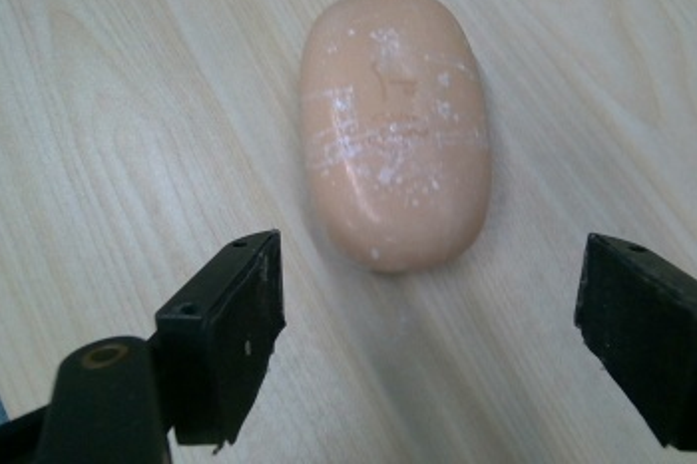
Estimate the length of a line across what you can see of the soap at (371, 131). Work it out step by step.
Actual size ≈ 5.5 cm
Opposite edges: (303, 139), (486, 120)
Size in pixels = √((486 − 303)² + (139 − 120)²) = 184 px
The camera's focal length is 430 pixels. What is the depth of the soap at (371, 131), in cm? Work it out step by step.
Depth = focal length × actual size ÷ size in pixels = 430 × 5.5 ÷ 184 = 12.9 cm
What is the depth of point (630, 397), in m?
0.076
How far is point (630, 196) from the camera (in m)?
0.149
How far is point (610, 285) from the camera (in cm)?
8.1
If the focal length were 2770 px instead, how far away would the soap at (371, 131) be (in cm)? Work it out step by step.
Depth = focal length × actual size ÷ size in pixels = 2770 × 5.5 ÷ 184 = 82.8 cm
